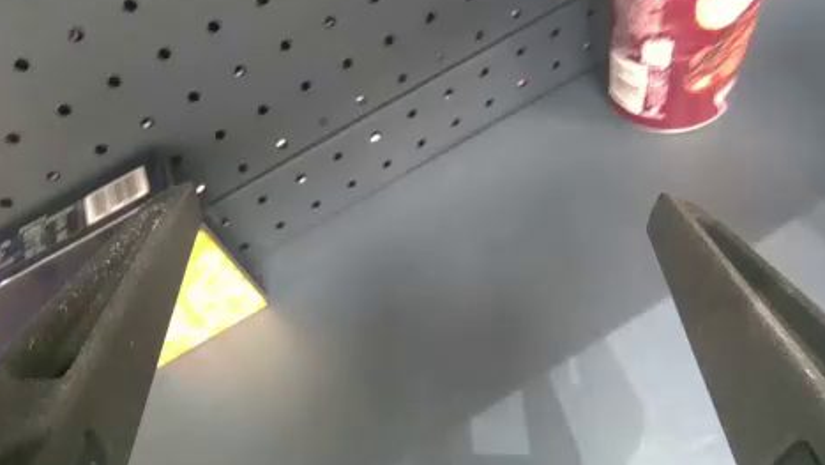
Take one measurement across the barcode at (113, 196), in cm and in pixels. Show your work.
True size ≈ 3.1 cm
Opposite edges: (85, 212), (145, 179)
Apparent size = √((145 - 85)² + (212 - 179)²) = 68 px
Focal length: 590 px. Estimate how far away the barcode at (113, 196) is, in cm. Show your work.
Depth = focal length × true size / apparent size = 590 × 3.1 / 68 = 26.9 cm
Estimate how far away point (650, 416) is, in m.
0.25
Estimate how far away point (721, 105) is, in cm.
32.7
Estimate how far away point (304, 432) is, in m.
0.29
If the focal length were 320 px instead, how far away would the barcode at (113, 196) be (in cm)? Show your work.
Depth = focal length × true size / apparent size = 320 × 3.1 / 68 = 14.6 cm
